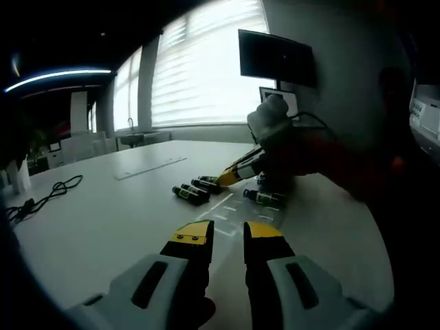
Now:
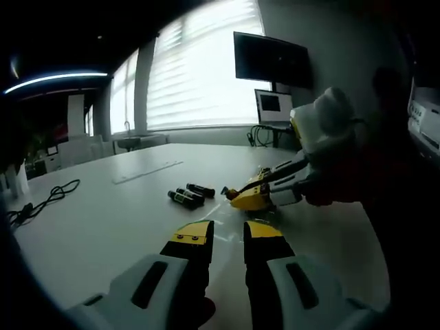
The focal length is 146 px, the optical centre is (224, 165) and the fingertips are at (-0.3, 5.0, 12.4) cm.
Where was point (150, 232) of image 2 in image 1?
[154, 227]
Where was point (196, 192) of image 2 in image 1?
[202, 188]
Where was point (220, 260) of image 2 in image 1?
[221, 255]
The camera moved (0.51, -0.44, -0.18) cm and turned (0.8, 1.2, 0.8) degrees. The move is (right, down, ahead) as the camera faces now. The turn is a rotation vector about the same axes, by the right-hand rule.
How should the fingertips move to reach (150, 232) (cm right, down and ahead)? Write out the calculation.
Same point in image 1: (154, 227)
Lens distortion: too large to triangulate
Depth by eye ≈ 20.8 cm
Right of the camera ≈ -12.6 cm
Down from the camera ≈ 11.4 cm
Offset = (right, down, depth) - fingertips = (-12.6, 11.4, 20.8) - (-0.3, 5.0, 12.4) = (-12.3, 6.4, 8.4) cm
Is that point where the fingertips would close? no
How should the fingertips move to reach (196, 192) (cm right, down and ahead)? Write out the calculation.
Same point in image 1: (202, 188)
Lens distortion: small
Corrected for the turn = (202, 188) rotated by (-0.8, -1.2, -0.8) degrees = (199, 191)
Disparity in x = 199 - 196 = 3 px, too small to triangulate
Depth by eye ≈ 31.1 cm
Right of the camera ≈ -6.0 cm
Down from the camera ≈ 5.9 cm
Offset = (right, down, depth) - fingertips = (-6.0, 5.9, 31.1) - (-0.3, 5.0, 12.4) = (-5.7, 0.9, 18.7) cm
Is that point where the fingertips would close? no
